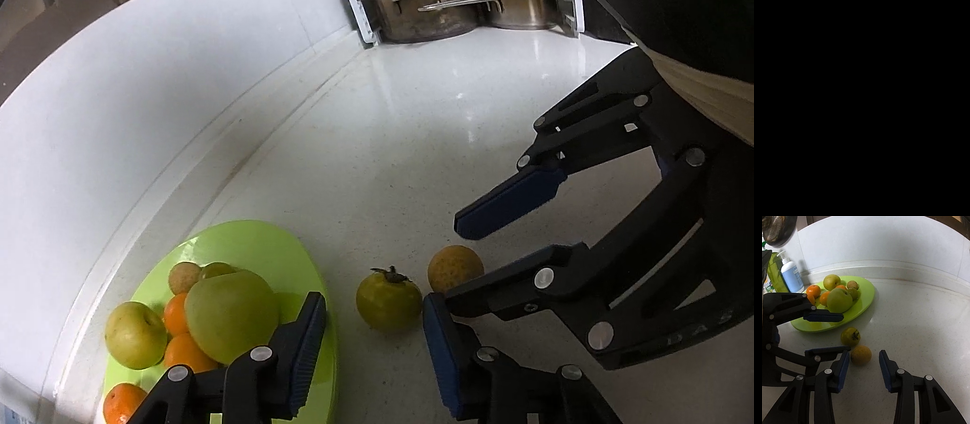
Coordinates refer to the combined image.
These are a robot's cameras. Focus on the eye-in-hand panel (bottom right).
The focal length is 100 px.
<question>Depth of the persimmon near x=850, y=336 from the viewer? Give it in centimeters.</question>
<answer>13.4 cm from the camera.</answer>
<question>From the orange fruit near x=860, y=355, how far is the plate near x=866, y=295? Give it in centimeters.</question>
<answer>My estimate is 13.6 cm.</answer>
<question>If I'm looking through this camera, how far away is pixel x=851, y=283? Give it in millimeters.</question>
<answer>Looks like 233 mm.</answer>
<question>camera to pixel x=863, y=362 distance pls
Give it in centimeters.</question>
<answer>11.8 cm, roughly.</answer>
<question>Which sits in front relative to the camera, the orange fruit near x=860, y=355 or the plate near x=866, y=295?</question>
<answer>The orange fruit is closer.</answer>
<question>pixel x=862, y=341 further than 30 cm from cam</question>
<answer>no</answer>
